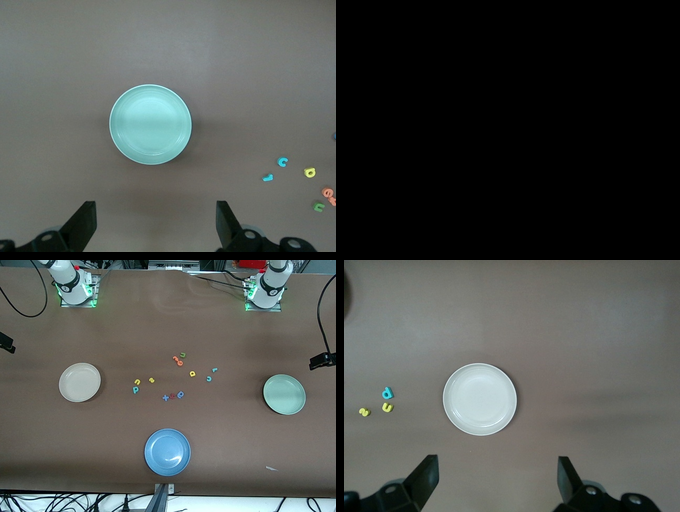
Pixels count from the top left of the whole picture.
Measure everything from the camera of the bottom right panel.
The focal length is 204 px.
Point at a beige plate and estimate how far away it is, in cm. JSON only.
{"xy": [480, 398], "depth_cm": 56.2}
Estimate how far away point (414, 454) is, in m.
0.601
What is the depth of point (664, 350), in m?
0.535
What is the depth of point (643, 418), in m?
0.564
